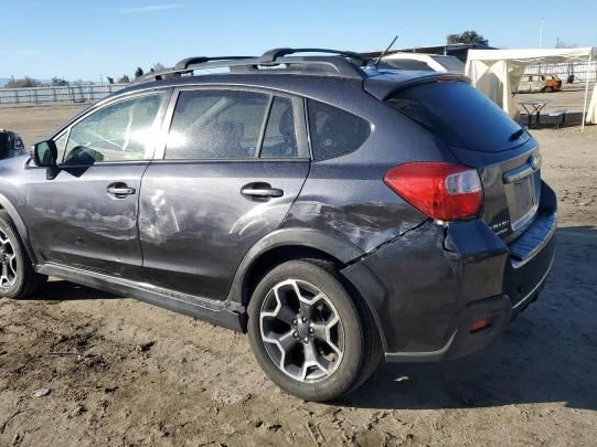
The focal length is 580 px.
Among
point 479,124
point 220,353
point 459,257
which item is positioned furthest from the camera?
point 220,353

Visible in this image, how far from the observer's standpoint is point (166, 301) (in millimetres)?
3687

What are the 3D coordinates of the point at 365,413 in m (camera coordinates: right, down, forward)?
(0.35, 0.99, 3.05)

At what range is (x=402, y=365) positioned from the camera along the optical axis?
140 inches

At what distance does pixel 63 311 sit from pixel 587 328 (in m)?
3.83

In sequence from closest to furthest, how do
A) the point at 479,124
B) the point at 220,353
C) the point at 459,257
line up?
the point at 459,257
the point at 479,124
the point at 220,353

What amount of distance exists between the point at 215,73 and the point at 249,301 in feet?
4.79

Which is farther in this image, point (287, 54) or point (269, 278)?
point (287, 54)

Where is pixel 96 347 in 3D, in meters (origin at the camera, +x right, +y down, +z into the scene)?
(-1.37, 0.84, 3.89)

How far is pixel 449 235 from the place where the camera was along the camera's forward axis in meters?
2.66

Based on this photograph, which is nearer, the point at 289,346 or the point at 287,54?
the point at 289,346

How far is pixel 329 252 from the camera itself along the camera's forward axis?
9.48ft

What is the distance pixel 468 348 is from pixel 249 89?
1862 millimetres

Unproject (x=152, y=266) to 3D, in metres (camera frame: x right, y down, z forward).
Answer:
(-0.94, 0.28, 3.68)

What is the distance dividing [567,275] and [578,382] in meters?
1.79

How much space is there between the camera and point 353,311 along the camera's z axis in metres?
2.86

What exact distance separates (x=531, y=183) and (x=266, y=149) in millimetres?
1554

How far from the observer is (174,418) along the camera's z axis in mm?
3029

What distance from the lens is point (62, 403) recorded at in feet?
10.5

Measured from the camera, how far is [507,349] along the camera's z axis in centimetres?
368

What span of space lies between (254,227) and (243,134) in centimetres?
60

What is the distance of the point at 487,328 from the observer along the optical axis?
2.81m
